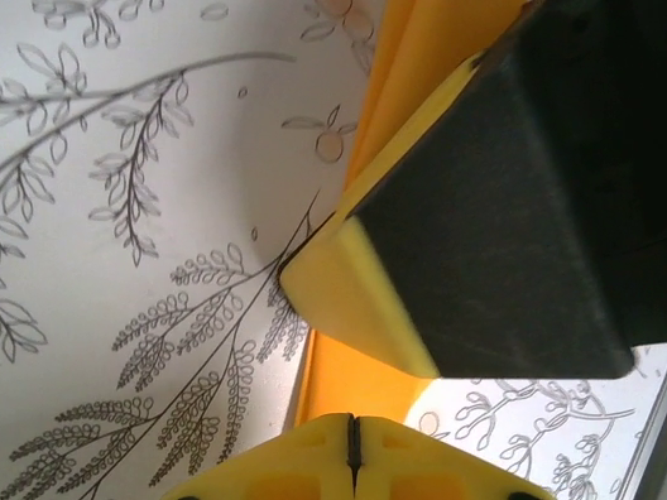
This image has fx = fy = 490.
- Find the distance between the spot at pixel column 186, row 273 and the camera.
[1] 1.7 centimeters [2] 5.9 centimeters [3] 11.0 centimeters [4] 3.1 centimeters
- 3
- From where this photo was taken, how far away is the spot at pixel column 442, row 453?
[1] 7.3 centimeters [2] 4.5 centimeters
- 1
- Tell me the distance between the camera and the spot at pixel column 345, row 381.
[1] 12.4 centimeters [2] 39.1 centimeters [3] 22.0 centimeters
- 1
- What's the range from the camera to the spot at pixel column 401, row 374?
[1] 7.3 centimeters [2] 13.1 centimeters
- 2
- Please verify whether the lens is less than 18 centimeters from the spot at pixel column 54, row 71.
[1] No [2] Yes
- 2
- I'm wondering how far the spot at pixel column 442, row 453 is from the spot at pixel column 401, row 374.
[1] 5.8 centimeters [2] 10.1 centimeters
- 1
